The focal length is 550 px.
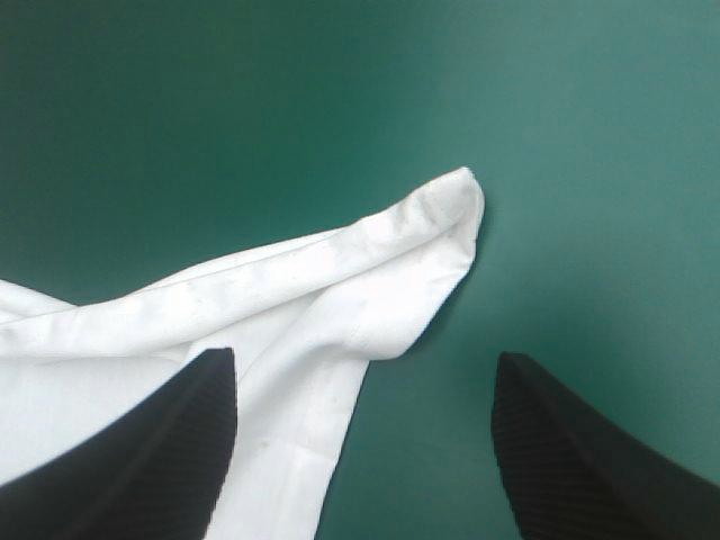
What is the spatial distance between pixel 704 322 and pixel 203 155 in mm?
223

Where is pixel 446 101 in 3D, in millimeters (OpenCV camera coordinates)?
(36, -59, 231)

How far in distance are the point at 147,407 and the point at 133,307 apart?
205 millimetres

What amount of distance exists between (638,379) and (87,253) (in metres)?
0.264

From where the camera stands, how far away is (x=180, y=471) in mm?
90

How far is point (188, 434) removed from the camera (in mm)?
93

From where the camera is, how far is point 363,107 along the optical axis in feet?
0.808

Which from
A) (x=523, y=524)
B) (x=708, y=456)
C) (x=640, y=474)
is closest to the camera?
(x=640, y=474)

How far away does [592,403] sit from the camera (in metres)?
0.203

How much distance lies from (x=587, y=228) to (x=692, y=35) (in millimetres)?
76

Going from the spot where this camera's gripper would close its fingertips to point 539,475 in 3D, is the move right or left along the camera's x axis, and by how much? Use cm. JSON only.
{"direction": "right", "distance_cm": 2.9}

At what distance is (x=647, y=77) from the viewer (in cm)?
20.3

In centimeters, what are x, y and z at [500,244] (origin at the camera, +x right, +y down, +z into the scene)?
(5.6, 0.0, 21.9)

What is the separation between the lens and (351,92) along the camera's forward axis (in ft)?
0.816

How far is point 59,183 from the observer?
306 millimetres

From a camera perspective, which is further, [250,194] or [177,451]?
[250,194]

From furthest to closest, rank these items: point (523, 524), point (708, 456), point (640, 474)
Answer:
point (708, 456) → point (523, 524) → point (640, 474)

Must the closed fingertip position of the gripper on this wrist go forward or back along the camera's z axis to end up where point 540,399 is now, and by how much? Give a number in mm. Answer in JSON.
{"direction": "back", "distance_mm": 26}

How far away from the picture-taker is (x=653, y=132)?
0.201 meters

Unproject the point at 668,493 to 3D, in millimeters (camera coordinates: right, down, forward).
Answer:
(39, 31, 70)

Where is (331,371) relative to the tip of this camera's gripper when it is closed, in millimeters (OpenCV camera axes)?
(-13, 24, 120)

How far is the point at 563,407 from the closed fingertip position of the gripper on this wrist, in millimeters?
44

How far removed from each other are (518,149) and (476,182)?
20 mm

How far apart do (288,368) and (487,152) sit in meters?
0.127

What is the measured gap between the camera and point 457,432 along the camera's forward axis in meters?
0.221

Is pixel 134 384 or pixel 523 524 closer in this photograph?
pixel 523 524
